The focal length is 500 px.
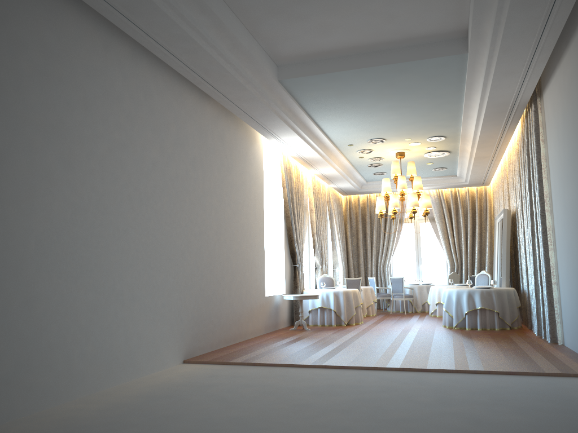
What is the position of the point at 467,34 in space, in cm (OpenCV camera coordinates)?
(255, -261, 715)

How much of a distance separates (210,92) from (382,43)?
8.89 feet

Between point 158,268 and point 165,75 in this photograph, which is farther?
point 165,75

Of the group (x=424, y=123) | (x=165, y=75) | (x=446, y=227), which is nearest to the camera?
(x=165, y=75)

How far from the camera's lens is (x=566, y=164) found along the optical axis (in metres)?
7.13

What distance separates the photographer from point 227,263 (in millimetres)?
8811

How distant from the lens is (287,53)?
7650 millimetres

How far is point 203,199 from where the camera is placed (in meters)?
8.05

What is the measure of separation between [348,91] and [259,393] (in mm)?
5432

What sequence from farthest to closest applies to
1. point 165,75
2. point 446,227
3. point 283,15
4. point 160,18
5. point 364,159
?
point 446,227
point 364,159
point 165,75
point 283,15
point 160,18

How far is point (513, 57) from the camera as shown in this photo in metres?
6.78

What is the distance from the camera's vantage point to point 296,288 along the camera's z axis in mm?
12145

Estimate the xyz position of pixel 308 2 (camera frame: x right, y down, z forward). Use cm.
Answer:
(24, -267, 625)

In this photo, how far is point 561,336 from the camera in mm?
8078

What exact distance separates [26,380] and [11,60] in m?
2.92

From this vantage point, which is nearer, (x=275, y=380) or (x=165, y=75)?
(x=275, y=380)

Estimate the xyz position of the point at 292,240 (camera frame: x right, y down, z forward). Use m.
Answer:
(0.09, 0.58, 12.17)

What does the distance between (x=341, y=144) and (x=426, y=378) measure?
23.8 feet

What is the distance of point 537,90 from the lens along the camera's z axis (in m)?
8.50

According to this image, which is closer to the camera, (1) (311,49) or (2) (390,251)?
(1) (311,49)

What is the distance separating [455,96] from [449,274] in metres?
9.02

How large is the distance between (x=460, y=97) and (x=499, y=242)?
17.5 ft

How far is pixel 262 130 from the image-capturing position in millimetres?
9926
